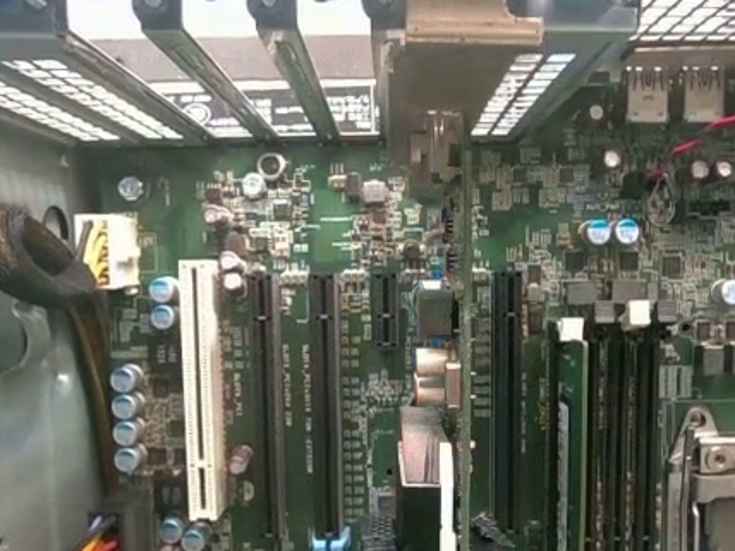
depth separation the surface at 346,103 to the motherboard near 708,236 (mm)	38
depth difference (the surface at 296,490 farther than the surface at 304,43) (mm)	98
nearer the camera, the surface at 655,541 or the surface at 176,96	surface at 176,96
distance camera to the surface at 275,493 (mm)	229
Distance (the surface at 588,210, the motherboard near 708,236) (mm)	42
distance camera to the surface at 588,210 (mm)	228
